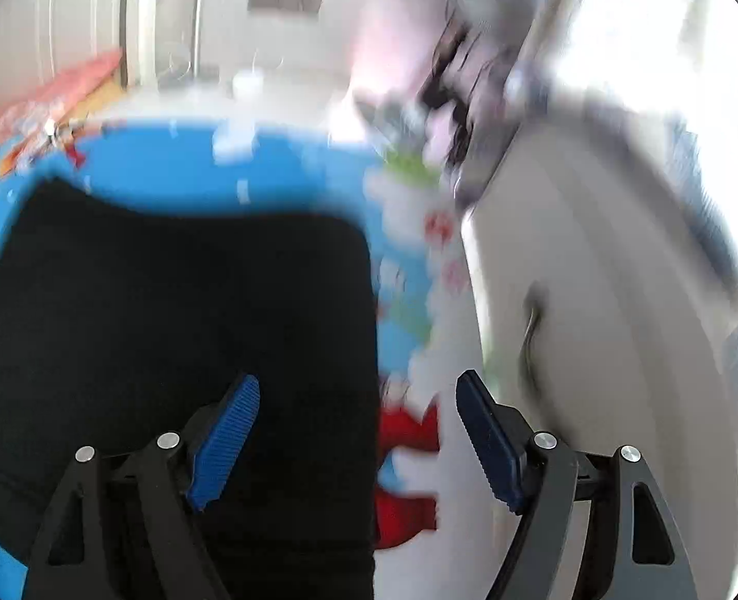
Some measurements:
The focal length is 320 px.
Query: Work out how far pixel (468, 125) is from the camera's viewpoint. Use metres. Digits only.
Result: 0.442
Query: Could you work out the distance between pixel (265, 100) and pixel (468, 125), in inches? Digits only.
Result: 14.2
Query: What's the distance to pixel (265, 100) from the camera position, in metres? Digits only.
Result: 0.476
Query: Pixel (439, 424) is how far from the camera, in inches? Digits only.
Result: 7.9
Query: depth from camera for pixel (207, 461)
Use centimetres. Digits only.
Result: 6.5
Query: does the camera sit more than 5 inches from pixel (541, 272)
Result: yes
